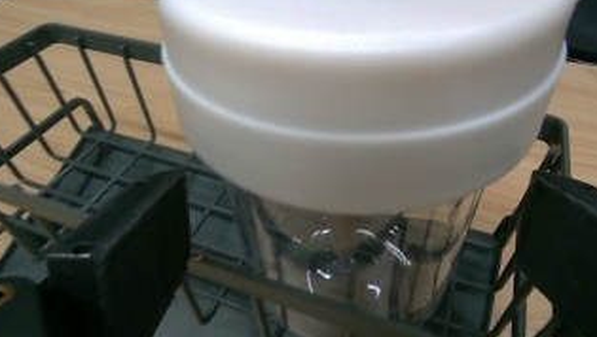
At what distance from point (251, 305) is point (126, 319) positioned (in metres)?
0.115

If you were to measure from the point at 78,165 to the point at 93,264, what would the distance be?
177 millimetres

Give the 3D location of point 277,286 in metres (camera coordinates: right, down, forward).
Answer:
(-0.005, 0.029, 0.100)

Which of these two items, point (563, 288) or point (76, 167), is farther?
point (76, 167)

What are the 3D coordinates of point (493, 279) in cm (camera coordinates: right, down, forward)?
(8.2, 4.7, 16.9)

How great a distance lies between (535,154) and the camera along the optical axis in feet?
0.876

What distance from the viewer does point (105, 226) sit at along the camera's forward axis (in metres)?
0.069

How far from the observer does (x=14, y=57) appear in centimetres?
19.1

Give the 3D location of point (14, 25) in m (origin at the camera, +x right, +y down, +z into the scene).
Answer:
(-0.300, -0.151, 0.444)

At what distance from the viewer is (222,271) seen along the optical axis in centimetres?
9.0

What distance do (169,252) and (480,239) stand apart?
0.143m

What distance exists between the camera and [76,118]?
1.050ft

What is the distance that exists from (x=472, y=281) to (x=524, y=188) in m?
0.106

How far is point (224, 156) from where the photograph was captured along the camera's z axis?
0.074 m

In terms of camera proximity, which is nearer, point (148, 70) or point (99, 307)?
point (99, 307)

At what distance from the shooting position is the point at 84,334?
6.5 cm

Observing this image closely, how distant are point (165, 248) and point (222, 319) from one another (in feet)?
0.352

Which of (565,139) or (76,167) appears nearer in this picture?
(565,139)

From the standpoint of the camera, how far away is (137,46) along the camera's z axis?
189 mm

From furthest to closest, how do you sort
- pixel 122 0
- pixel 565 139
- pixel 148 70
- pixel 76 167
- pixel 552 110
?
pixel 122 0 → pixel 148 70 → pixel 552 110 → pixel 76 167 → pixel 565 139

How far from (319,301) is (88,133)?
0.635 ft

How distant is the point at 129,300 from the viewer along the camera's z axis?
70 millimetres

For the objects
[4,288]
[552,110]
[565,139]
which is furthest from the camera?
[552,110]
